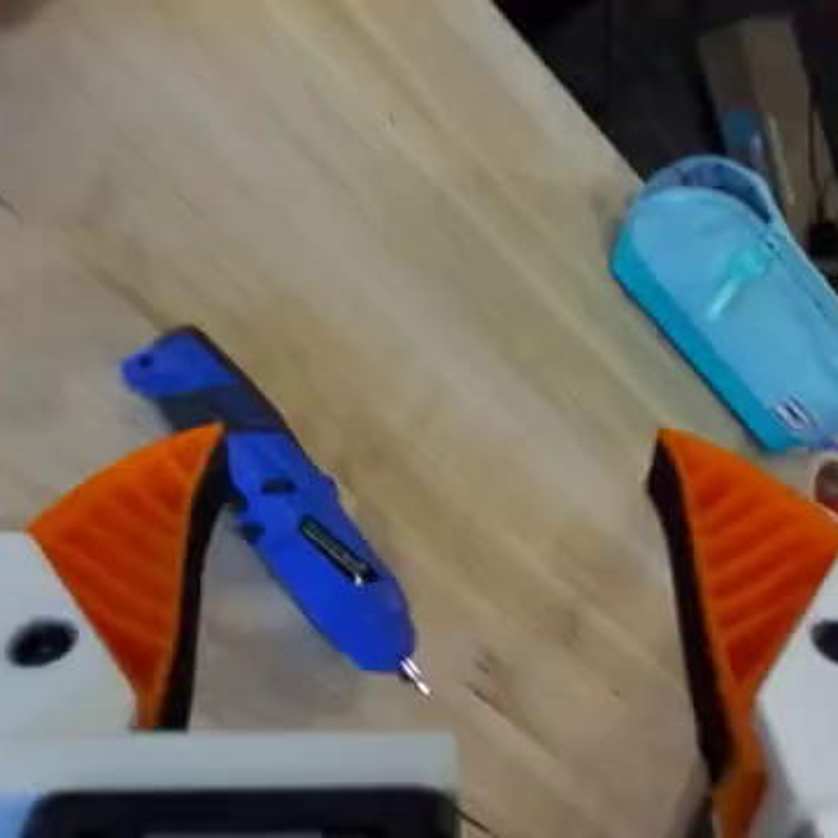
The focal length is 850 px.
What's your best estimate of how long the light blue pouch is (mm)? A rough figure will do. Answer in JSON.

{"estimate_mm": 239}

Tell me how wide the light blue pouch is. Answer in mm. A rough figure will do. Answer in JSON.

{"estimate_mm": 106}

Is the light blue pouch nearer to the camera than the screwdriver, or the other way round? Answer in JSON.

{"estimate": "screwdriver"}

